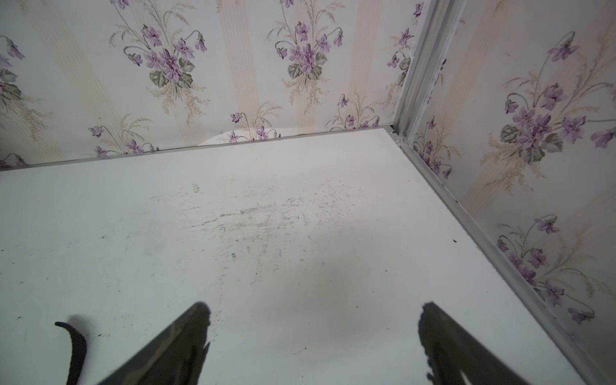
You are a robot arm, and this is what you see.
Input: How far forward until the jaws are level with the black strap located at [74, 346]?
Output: Roughly 5.1 cm
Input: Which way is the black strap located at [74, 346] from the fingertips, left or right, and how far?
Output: Left: 21.2 cm
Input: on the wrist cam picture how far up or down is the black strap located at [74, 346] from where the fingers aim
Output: Down: 11.5 cm
